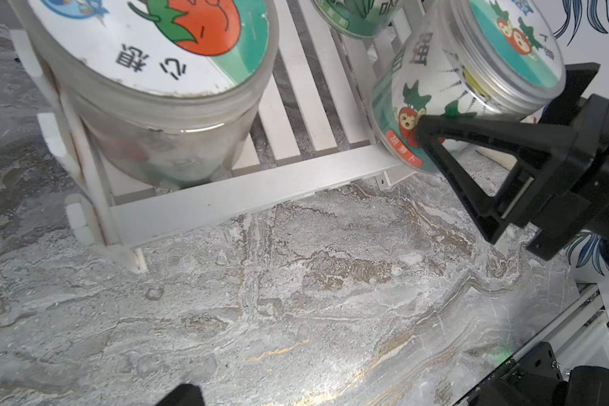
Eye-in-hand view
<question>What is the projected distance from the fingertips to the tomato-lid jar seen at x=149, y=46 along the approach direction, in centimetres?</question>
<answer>5.4 centimetres</answer>
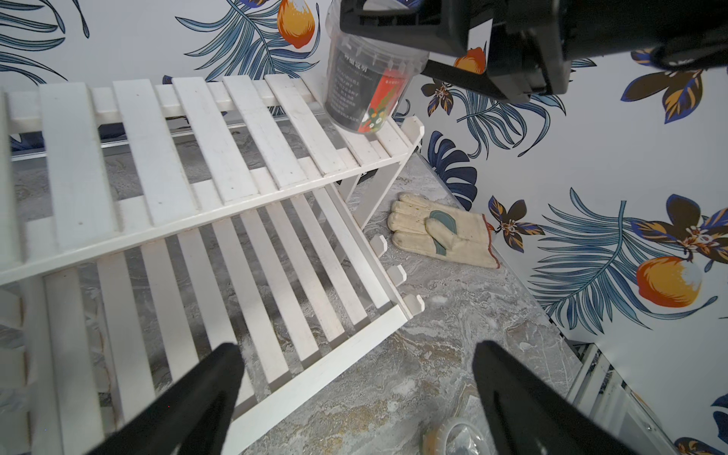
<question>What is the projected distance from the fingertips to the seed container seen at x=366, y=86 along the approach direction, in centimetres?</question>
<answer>12.9 centimetres</answer>
